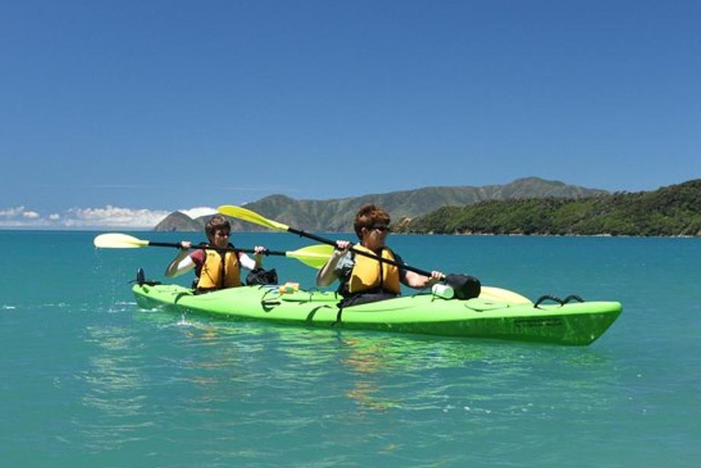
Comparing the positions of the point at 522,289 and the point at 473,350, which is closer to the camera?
the point at 473,350

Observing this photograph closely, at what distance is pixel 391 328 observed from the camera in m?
12.9

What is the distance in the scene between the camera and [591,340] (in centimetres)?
1179

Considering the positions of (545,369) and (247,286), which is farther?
(247,286)

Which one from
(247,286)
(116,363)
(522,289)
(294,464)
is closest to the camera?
(294,464)

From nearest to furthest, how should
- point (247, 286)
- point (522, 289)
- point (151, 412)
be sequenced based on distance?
1. point (151, 412)
2. point (247, 286)
3. point (522, 289)

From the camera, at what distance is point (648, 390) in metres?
9.23

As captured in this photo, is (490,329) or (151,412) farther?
(490,329)

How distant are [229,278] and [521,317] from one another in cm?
720

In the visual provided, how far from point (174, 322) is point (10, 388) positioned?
6926 mm

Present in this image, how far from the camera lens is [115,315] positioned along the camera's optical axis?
17680 millimetres

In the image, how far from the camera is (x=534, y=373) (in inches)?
394

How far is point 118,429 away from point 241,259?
9.49 meters

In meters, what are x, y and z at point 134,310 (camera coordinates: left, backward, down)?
(5.54, -19.10, 1.96)

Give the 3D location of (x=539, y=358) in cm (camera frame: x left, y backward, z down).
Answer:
(-275, -1106, 181)

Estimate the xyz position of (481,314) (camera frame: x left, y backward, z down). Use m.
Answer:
(-2.06, -12.00, 1.27)

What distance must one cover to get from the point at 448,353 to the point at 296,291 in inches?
187

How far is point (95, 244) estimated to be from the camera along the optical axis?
1820 cm

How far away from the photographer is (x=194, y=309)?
1627 cm

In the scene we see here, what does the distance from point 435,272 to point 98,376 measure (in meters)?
5.75

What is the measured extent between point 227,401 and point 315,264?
366 inches

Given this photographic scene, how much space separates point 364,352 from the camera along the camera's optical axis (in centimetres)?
1148

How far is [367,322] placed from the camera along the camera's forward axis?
42.9ft
